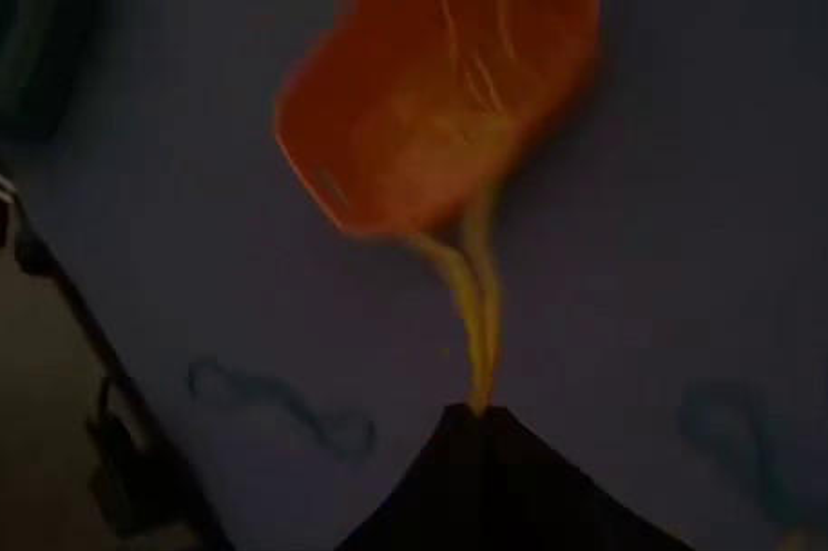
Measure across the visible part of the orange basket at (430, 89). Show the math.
True size ≈ 13.8 cm
Edge pixels: (276, 118), (553, 118)
Size in pixels = 553 − 276 = 277 px
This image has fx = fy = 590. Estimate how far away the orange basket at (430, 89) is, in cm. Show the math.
Distance from the camera = focal length × true size / size in pixels = 590 × 13.8 / 277 = 29.4 cm
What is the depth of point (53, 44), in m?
0.450
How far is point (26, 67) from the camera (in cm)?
45.1
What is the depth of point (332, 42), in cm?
28.9
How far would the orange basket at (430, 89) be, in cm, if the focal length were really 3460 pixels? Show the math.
Distance from the camera = focal length × true size / size in pixels = 3460 × 13.8 / 277 = 172.4 cm
